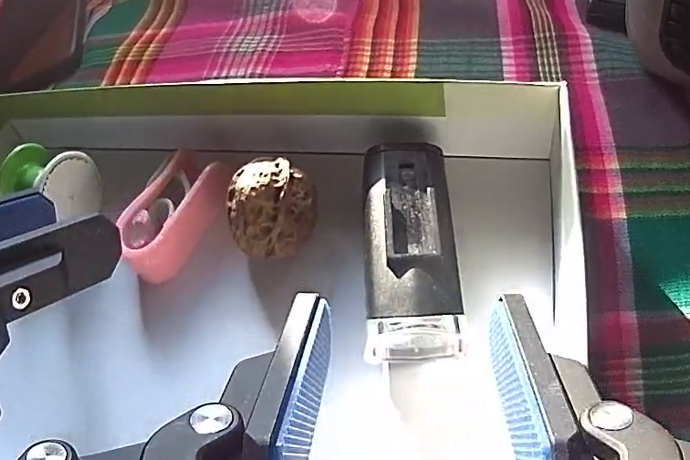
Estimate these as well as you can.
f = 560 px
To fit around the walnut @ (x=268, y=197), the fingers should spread 2.8 cm.
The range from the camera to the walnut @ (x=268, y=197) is 16.3 cm.
